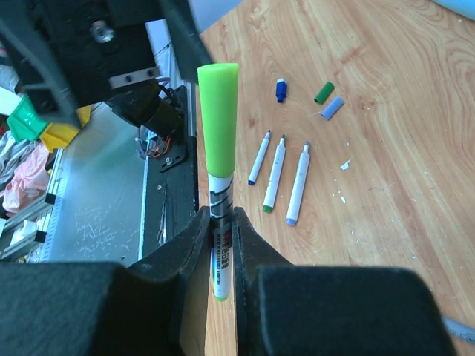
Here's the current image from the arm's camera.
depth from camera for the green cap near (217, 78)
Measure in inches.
From the viewpoint of this photo, the green cap near (217, 78) is 3.3 inches away.
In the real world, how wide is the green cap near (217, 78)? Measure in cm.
The width of the green cap near (217, 78) is 1.1 centimeters.
